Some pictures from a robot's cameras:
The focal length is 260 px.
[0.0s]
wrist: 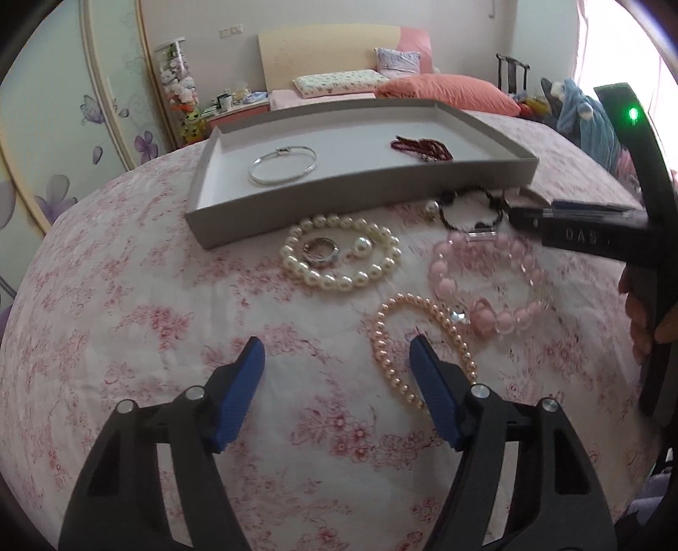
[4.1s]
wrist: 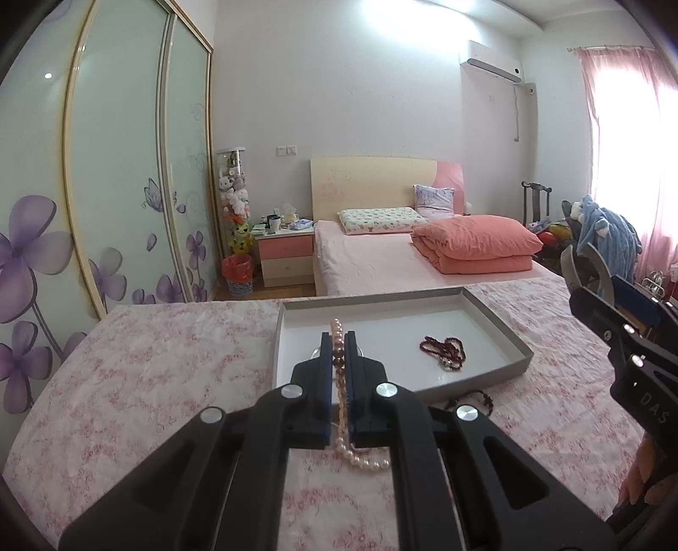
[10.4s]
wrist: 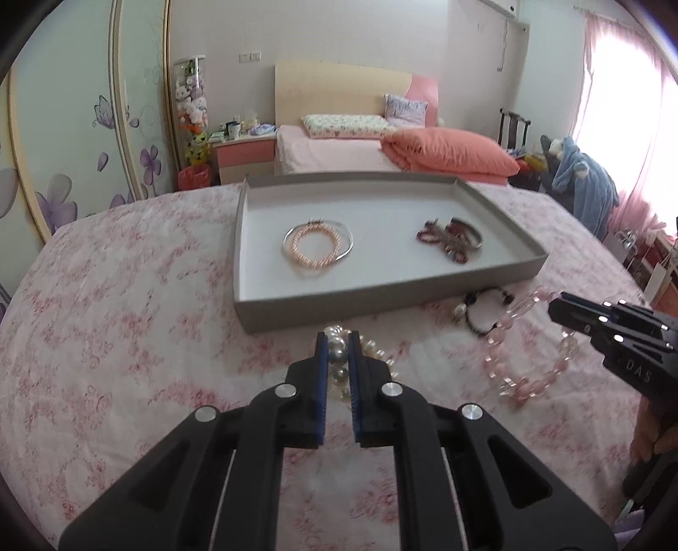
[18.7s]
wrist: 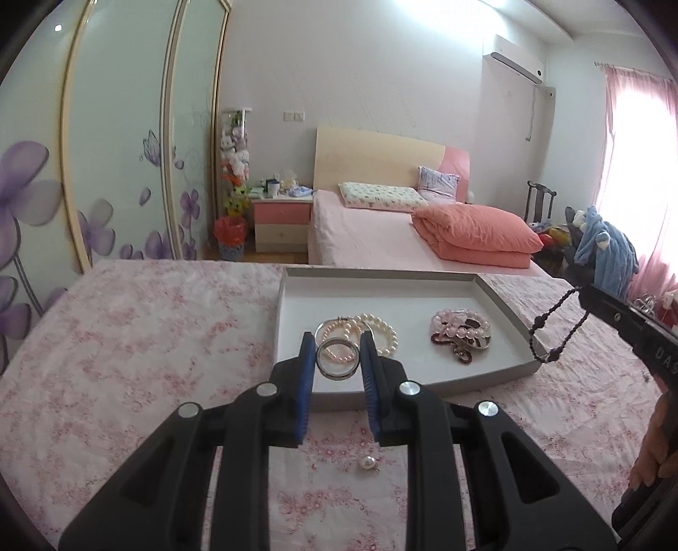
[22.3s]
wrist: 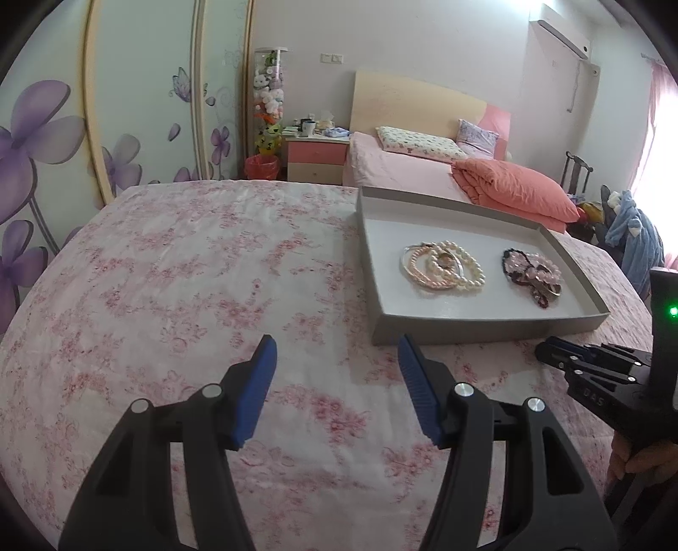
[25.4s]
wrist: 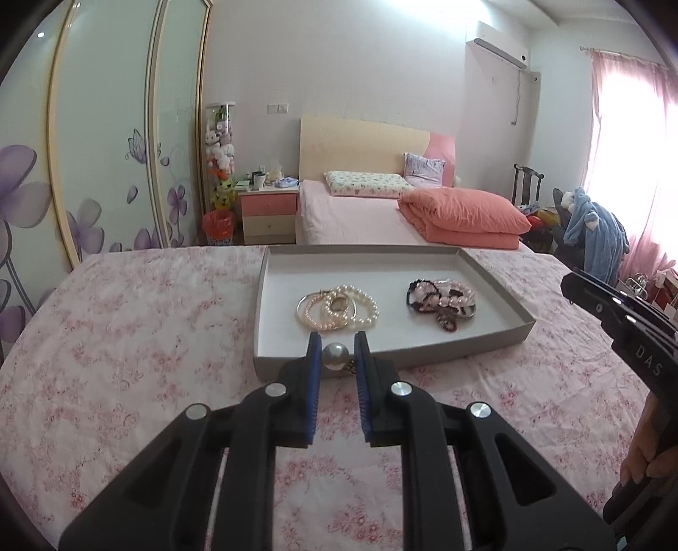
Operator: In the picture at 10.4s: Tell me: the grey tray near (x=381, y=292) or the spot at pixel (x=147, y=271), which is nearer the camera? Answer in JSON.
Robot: {"value": "grey tray near (x=381, y=292)"}
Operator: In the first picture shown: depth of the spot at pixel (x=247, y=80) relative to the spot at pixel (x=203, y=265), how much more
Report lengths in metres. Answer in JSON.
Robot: {"value_m": 1.382}
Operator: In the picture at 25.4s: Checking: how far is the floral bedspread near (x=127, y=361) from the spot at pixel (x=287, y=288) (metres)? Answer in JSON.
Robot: {"value_m": 0.221}
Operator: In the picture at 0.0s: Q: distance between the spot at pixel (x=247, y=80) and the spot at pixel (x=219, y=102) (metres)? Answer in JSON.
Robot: {"value_m": 0.311}
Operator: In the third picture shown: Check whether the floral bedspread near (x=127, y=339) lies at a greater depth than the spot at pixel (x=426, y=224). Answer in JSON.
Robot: {"value": false}
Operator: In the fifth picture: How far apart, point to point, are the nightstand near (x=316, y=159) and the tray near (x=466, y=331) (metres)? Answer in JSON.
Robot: {"value_m": 1.872}
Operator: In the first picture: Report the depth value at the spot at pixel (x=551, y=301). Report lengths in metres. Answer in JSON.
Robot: {"value_m": 0.130}
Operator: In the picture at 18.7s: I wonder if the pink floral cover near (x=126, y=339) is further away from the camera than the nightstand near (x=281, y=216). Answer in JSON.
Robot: {"value": false}
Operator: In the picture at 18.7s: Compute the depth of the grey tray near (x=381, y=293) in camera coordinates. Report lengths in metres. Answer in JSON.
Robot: {"value_m": 0.386}
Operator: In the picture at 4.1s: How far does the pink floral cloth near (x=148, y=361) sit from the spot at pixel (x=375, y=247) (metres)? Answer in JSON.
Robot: {"value_m": 1.456}
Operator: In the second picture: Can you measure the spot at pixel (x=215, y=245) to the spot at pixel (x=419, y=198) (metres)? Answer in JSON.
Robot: {"value_m": 1.868}
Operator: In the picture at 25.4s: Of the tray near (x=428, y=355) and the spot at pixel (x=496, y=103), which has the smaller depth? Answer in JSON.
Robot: {"value": "tray near (x=428, y=355)"}
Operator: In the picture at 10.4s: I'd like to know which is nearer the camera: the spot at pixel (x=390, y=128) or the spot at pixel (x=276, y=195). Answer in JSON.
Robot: {"value": "spot at pixel (x=276, y=195)"}
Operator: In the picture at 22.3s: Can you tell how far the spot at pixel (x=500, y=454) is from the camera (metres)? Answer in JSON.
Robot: {"value_m": 0.121}
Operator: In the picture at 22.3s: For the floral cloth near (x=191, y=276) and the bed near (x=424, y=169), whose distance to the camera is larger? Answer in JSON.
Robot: {"value": "bed"}
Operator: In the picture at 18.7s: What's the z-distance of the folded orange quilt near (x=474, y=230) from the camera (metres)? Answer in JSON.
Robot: {"value_m": 1.169}
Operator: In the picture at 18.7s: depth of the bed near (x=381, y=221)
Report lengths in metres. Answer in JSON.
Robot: {"value_m": 1.633}
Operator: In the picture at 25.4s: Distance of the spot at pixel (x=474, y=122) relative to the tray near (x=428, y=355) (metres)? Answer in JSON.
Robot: {"value_m": 2.837}
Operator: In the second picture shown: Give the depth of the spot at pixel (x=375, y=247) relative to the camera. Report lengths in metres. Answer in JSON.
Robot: {"value_m": 1.629}
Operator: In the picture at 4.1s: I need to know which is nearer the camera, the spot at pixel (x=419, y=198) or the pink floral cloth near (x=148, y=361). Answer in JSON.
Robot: {"value": "pink floral cloth near (x=148, y=361)"}
